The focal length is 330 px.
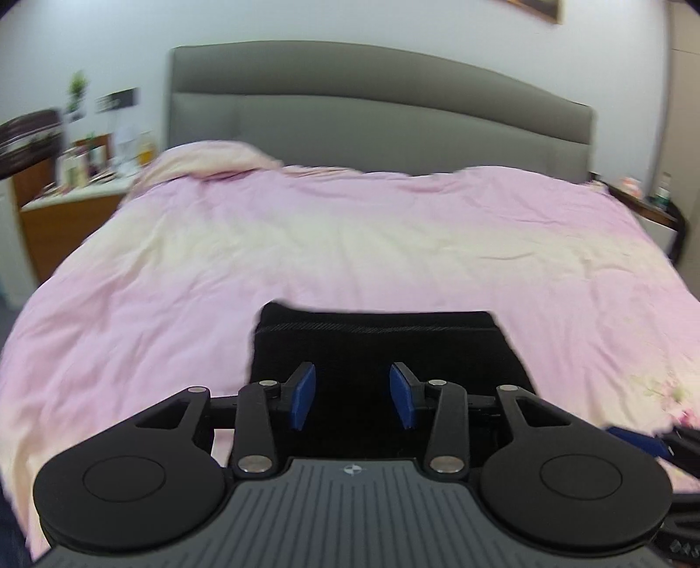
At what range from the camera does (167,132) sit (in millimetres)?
1006

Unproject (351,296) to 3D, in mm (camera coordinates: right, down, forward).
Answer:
(1, 13, 442)

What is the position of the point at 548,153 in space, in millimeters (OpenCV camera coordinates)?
(835, -564, 1095)

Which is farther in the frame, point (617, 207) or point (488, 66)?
point (488, 66)

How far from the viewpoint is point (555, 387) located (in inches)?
12.92

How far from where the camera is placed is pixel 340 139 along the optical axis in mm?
1042

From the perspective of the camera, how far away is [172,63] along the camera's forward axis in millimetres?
899

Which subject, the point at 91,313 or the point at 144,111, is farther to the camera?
the point at 144,111

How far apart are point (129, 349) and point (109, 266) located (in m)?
0.177

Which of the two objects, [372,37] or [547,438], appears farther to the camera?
[372,37]

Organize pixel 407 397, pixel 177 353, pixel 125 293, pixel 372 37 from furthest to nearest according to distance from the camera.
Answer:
pixel 372 37 → pixel 125 293 → pixel 177 353 → pixel 407 397

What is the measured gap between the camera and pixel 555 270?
567 mm

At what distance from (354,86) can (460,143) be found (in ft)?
1.436

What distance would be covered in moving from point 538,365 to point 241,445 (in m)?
0.407

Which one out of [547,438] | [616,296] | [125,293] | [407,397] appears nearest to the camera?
[547,438]

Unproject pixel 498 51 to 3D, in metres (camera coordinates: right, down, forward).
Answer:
(0.644, -1.026, 1.021)

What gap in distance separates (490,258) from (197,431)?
599 millimetres

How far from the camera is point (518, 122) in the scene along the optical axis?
3.507ft

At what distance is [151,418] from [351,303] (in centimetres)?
36.2

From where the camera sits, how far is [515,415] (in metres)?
0.075

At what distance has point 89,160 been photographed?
1001 mm

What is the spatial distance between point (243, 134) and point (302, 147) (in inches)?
8.54

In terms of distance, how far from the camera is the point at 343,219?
0.638 meters
